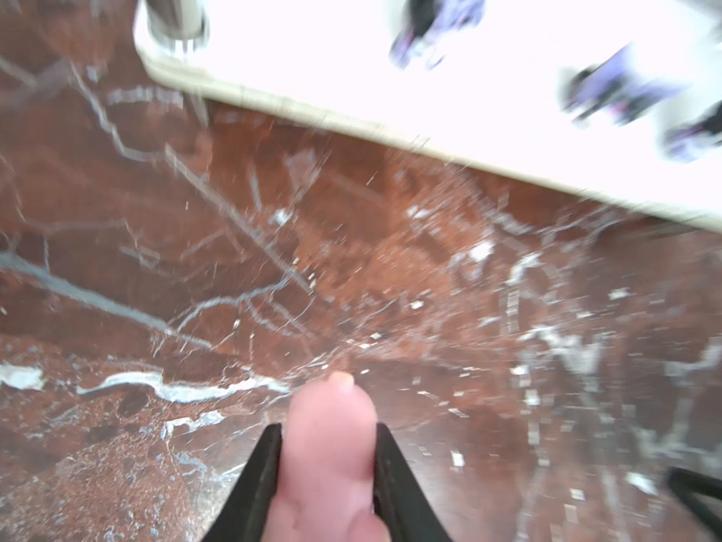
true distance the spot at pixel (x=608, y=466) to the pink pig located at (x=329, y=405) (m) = 0.33
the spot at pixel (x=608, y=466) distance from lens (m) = 0.29
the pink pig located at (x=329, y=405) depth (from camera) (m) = 0.08
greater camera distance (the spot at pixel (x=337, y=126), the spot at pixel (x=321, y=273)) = spot at pixel (x=321, y=273)
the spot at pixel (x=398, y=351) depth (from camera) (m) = 0.24
